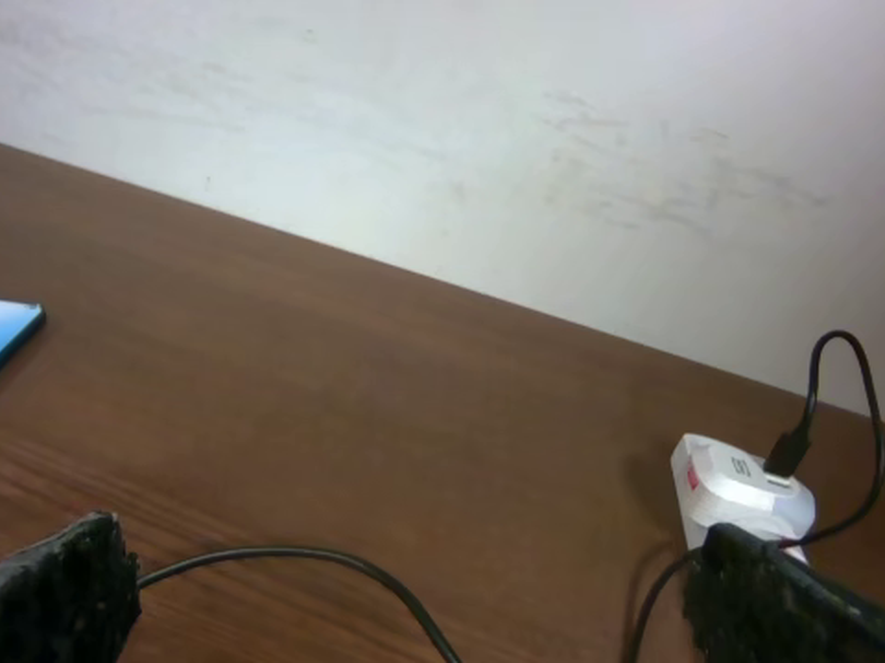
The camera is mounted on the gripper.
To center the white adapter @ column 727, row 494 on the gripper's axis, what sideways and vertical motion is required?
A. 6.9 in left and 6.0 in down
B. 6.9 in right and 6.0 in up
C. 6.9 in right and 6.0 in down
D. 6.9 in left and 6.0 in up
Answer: C. 6.9 in right and 6.0 in down
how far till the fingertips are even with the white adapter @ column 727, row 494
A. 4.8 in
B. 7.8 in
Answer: B. 7.8 in
